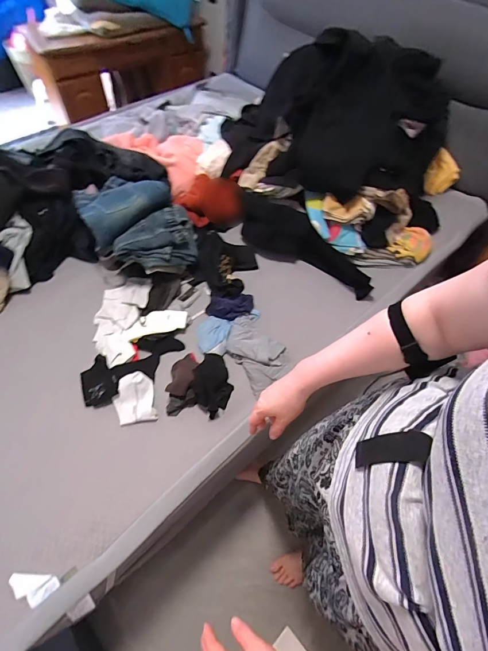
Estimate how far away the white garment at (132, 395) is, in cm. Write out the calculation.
Edge pixels: (136, 371), (136, 423)
Real size ≈ 14.7 cm
Size in the image = 423 - 371 = 52 px
Focal length ≈ 330 px
Depth = focal length · real size / size in the image = 330 · 14.7 / 52 = 93.3 cm
